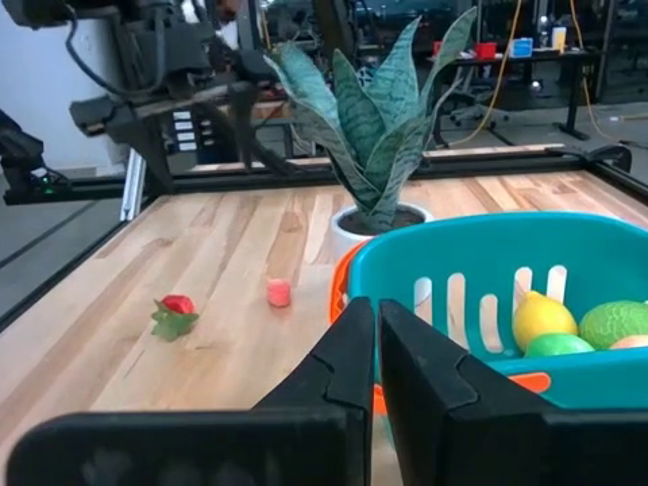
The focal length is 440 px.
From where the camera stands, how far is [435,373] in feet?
0.219

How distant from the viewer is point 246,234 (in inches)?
23.21

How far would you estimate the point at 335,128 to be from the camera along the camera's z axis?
0.371 metres

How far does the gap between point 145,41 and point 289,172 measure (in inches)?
14.73

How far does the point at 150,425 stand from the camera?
36 mm

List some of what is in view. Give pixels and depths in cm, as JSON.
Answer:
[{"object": "lemon", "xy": [544, 320], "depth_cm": 29.0}]

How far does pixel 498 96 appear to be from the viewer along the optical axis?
3535mm

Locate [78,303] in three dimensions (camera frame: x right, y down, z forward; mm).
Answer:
(-252, 62, 463)

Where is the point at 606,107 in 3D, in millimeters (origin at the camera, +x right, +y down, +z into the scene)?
(2404, -1154, 3592)

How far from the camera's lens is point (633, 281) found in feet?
0.917

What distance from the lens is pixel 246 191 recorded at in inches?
29.46

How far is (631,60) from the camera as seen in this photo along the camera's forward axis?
3.424 meters

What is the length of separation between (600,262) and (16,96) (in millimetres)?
3954

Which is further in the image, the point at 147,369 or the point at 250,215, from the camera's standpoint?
the point at 250,215

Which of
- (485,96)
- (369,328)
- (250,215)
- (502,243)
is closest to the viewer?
(369,328)

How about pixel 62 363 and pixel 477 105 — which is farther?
pixel 477 105

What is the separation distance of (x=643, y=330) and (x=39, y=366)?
0.451m

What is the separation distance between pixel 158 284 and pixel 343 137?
264 mm
